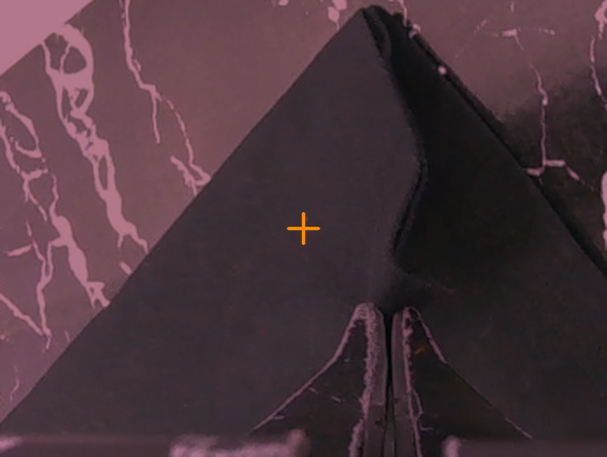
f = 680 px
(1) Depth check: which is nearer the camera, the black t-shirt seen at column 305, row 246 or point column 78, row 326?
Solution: black t-shirt seen at column 305, row 246
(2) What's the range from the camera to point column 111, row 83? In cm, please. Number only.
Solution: 28.0
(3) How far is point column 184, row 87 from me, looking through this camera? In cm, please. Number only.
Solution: 26.0
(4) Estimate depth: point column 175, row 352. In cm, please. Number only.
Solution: 26.1
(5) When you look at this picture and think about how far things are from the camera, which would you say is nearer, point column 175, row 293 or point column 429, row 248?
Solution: point column 429, row 248
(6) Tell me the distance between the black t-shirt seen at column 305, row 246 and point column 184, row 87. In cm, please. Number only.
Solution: 8.1
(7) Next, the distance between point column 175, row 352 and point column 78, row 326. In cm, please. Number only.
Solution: 7.1
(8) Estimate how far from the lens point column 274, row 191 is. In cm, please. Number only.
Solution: 23.0
